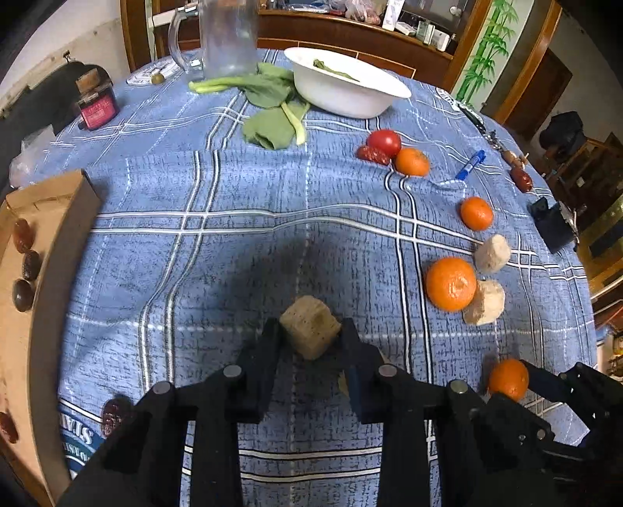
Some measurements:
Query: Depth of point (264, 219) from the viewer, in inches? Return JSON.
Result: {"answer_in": 6.0}
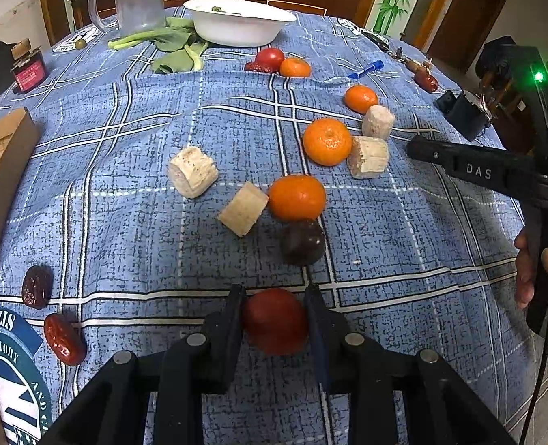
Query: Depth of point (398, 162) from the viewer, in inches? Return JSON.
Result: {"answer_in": 7.7}
